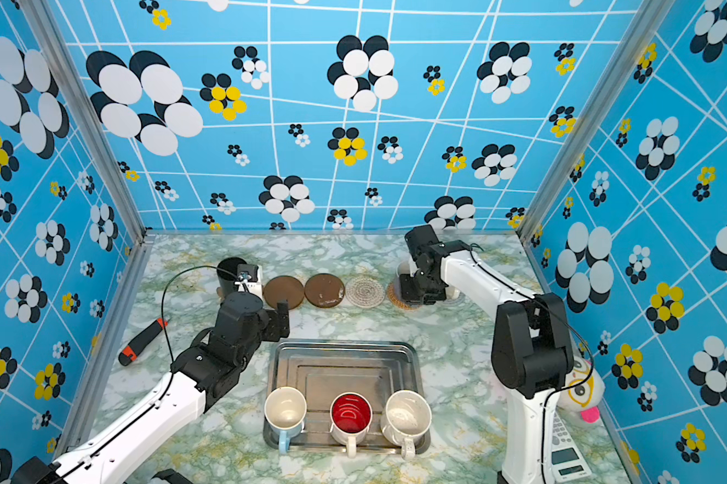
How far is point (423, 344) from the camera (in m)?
0.991
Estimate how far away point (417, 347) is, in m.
0.985
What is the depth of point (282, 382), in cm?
93.3
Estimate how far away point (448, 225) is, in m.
1.258
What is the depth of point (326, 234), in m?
1.249
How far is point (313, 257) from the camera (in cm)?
117.1
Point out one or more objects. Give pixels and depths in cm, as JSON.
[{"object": "red inside mug", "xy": [352, 413], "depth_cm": 86.3}, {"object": "scratched brown round coaster", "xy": [324, 290], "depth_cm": 108.4}, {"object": "white mug blue handle", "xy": [286, 407], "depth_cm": 87.1}, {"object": "white mug", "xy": [406, 416], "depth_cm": 86.5}]
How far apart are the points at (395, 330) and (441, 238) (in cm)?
36.7
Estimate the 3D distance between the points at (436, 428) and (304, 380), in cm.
30.1
